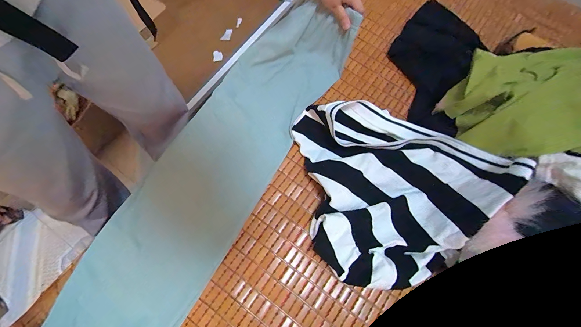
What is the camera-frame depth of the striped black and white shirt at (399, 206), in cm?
43.0
